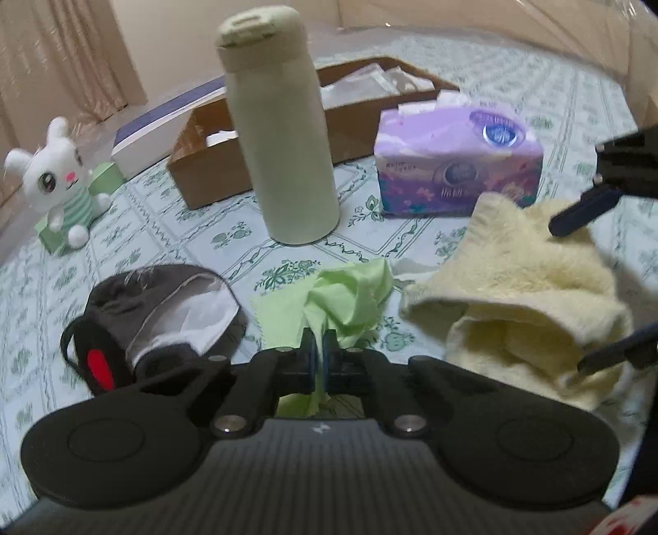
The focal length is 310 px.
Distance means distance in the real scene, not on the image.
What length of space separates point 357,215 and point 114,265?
27.0cm

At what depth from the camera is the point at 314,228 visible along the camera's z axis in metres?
0.246

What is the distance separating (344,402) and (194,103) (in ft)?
1.792

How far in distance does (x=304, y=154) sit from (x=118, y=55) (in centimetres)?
152.6

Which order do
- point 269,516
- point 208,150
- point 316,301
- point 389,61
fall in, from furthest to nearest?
point 389,61
point 208,150
point 316,301
point 269,516

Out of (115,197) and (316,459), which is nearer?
(316,459)

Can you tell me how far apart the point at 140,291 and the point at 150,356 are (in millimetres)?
55

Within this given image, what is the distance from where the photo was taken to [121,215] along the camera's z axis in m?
0.370

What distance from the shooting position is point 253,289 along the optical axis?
22.6 centimetres

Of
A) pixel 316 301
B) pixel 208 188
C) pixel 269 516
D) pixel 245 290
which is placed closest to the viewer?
pixel 269 516

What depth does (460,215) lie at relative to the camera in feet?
0.763

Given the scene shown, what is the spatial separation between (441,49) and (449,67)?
11.03 inches

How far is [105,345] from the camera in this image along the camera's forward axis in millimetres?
163

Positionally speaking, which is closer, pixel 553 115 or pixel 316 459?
pixel 316 459

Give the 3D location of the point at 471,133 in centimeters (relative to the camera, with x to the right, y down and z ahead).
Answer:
(11.1, -9.4, 19.3)

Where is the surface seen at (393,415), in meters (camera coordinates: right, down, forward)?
(0.017, 0.036, 0.063)

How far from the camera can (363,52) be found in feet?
2.387

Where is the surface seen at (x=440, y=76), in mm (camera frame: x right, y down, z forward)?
(227, -348, 472)

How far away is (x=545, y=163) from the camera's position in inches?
10.13

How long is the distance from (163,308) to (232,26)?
188 millimetres

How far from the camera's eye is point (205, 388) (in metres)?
0.074

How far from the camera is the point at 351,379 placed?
100 millimetres

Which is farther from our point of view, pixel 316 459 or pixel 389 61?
pixel 389 61
